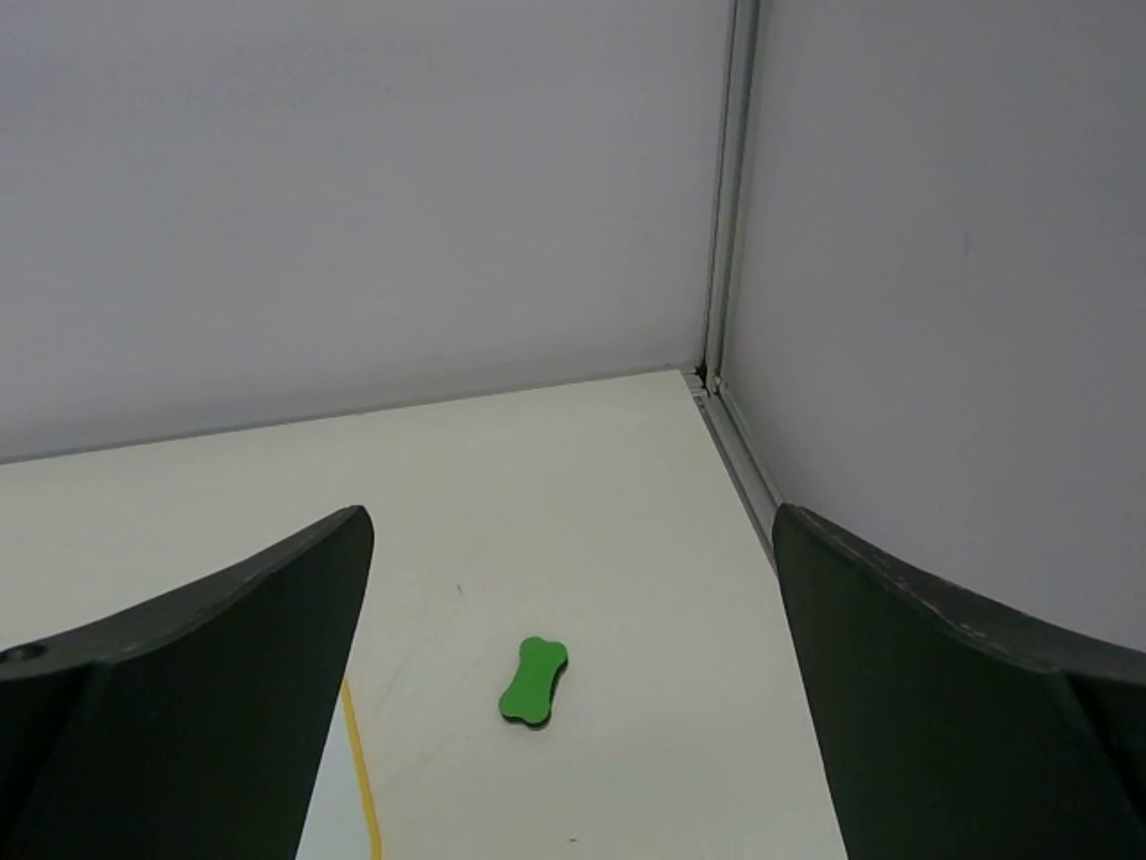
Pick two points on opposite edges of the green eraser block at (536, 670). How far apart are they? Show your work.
Physical size ≈ 7.0 cm
Edge pixels: (520, 721), (547, 640)
Size in the image = √((547 - 520)² + (721 - 640)²) = 85 px
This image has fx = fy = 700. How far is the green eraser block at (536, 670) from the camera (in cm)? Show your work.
Distance from the camera = focal length · physical size / size in the image = 700 · 7.0 / 85 = 57.6 cm
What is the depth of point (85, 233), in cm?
69.0
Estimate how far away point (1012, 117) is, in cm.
37.5
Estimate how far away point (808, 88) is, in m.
0.583
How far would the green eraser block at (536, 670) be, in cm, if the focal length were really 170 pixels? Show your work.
Distance from the camera = focal length · physical size / size in the image = 170 · 7.0 / 85 = 14.0 cm
